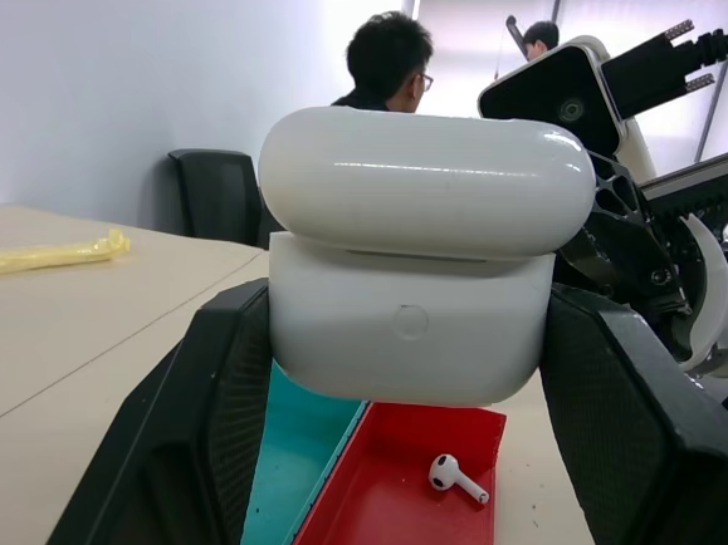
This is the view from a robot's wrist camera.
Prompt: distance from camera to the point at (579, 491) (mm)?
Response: 76

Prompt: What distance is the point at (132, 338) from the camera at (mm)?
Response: 452

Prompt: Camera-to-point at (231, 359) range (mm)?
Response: 71

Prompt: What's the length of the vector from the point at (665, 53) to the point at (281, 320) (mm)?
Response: 147

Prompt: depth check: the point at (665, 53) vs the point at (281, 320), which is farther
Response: point at (665, 53)

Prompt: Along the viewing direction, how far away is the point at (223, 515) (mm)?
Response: 66

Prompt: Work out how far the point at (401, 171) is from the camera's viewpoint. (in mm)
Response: 74

